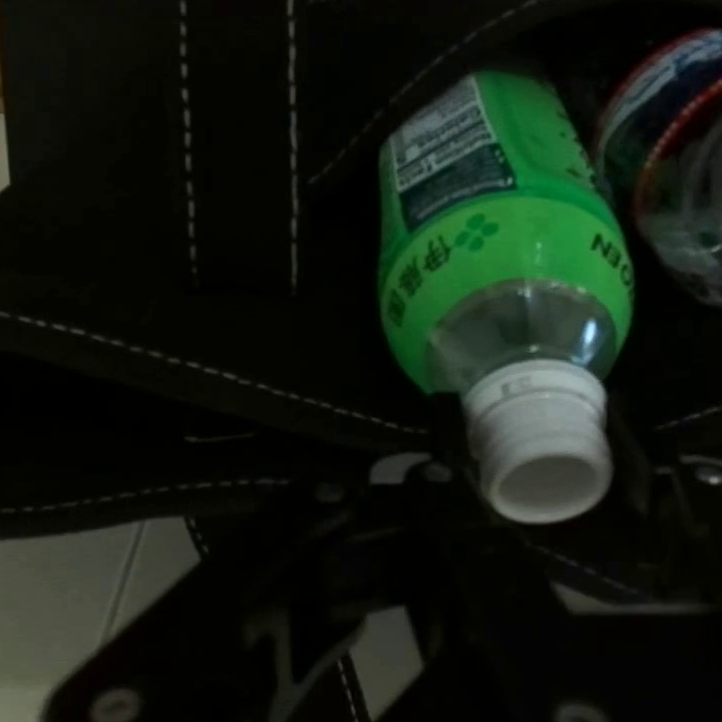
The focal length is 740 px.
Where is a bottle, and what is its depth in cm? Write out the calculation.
Position in the image: (505, 269)
Endpoints: (394, 354), (624, 248)
Apparent size = √((624 - 394)² + (354 - 248)²) = 253 px
Real size ≈ 6.2 cm
Distance from the camera = focal length · real size / apparent size = 740 · 6.2 / 253 = 18.1 cm
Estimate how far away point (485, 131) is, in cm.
19.8
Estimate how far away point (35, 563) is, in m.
0.346
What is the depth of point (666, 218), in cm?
19.1
